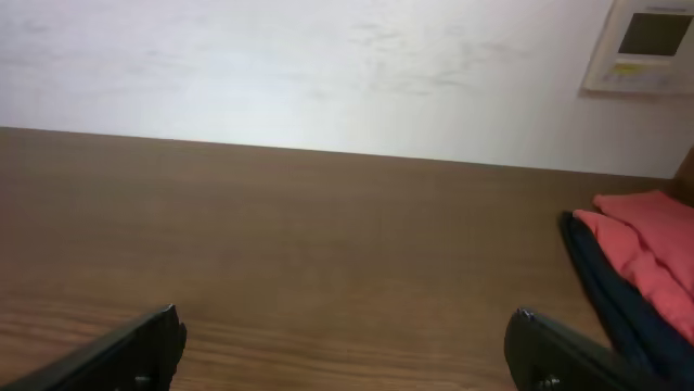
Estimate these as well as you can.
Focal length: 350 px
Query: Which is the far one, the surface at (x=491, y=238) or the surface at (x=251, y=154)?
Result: It's the surface at (x=251, y=154).
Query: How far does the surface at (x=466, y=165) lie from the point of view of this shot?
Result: It's roughly 60.7 cm from the lens.
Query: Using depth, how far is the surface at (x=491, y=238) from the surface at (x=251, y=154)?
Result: ~40.0 cm
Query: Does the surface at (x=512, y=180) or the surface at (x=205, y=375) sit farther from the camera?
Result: Farther: the surface at (x=512, y=180)
